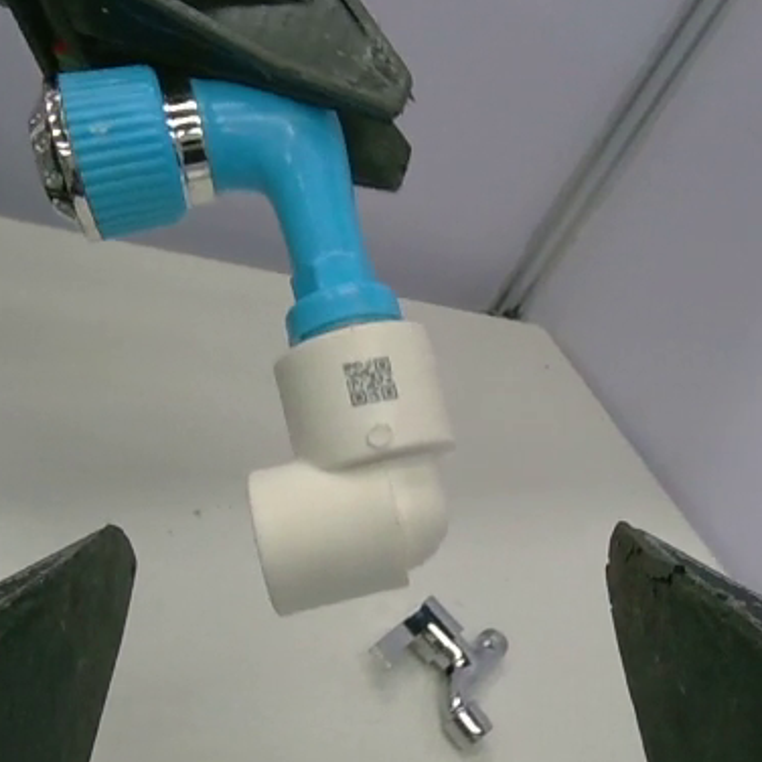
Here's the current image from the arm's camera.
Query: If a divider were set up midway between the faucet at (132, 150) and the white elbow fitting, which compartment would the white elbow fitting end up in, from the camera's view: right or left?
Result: Right.
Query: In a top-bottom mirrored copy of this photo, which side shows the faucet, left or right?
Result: Left.
